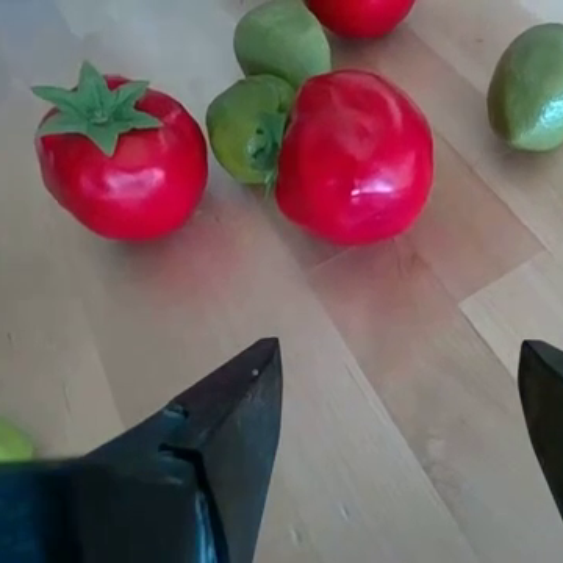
Need to know the nearer one: the green fruit seen at (543,93) or the red tomato seen at (355,157).
Options: the red tomato | the green fruit

the red tomato

Not the length, the width: how wide is the red tomato seen at (355,157)?
Options: 107 mm | 31 mm | 198 mm | 58 mm

58 mm

What's the spatial distance between the green fruit seen at (543,93) and the red tomato seen at (355,157)?
Options: 45 mm | 93 mm

93 mm

